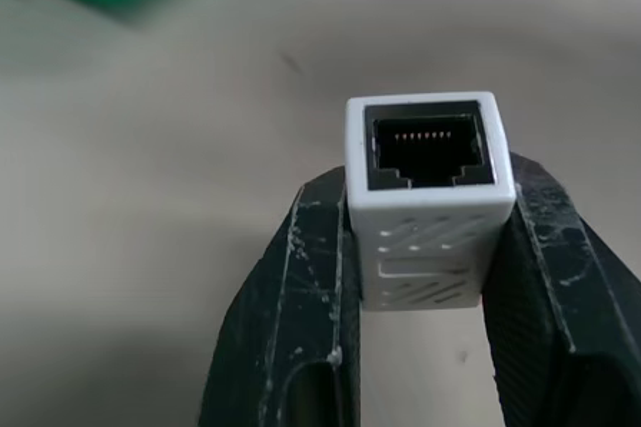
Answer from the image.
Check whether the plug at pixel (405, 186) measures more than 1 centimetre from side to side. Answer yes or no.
Yes
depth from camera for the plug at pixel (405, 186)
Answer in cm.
7.3 centimetres
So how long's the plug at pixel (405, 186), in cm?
3.3 centimetres
